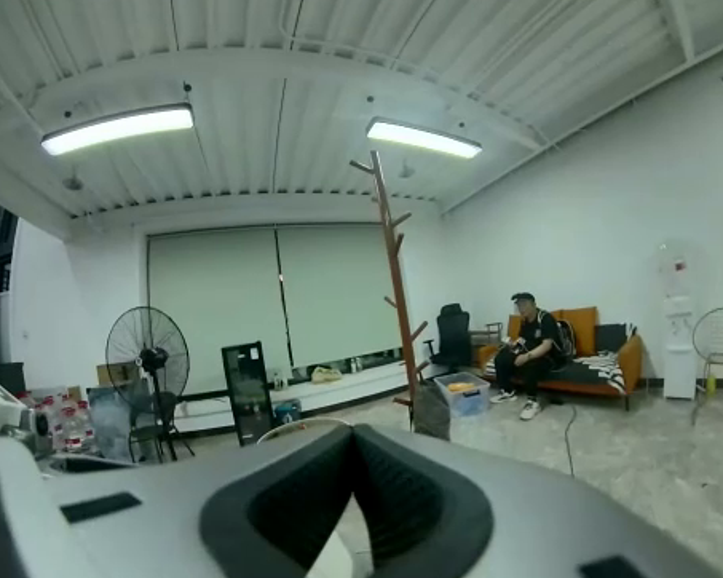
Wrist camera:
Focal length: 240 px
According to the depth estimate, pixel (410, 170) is 2.4 metres from the camera.
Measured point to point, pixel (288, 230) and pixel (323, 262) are 0.7 metres apart.
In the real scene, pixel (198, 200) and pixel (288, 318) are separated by 2.0 metres, point to point.
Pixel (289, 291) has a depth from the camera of 3.1 metres.
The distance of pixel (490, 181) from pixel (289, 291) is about 3.2 metres.
